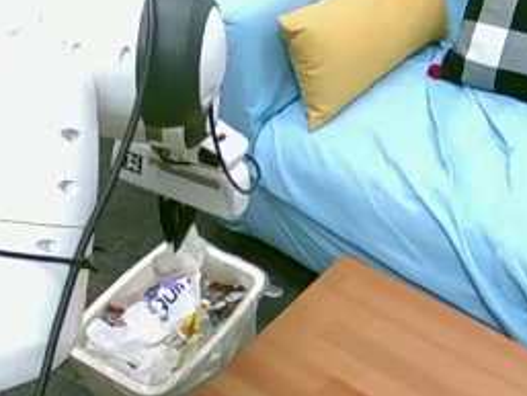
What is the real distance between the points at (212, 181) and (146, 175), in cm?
10.4
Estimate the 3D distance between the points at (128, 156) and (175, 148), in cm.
19.0
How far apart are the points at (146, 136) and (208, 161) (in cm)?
12.5
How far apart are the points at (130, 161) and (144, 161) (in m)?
0.023
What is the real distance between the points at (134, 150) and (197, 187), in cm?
10.4
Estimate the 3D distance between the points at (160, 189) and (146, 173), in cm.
3.0
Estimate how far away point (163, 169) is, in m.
1.100
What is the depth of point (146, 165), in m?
1.107
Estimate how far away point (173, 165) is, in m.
1.069
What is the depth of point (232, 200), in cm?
107.1
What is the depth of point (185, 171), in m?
1.085
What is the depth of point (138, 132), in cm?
92.7
